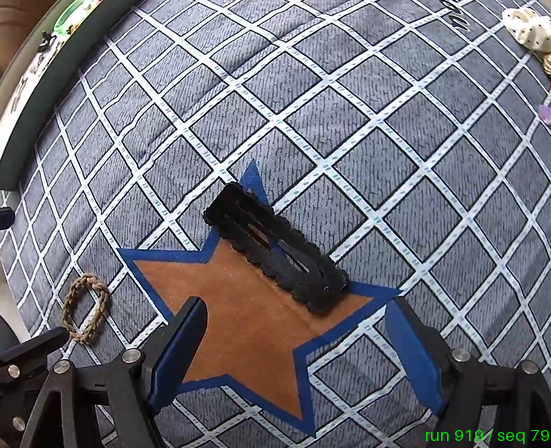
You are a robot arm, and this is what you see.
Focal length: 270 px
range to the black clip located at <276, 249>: 139 mm.
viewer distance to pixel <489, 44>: 132 mm.
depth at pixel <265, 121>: 151 mm.
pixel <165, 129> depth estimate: 159 mm.
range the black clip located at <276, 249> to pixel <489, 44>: 242 mm.
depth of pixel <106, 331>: 154 mm.
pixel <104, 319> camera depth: 155 mm.
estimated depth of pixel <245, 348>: 139 mm.
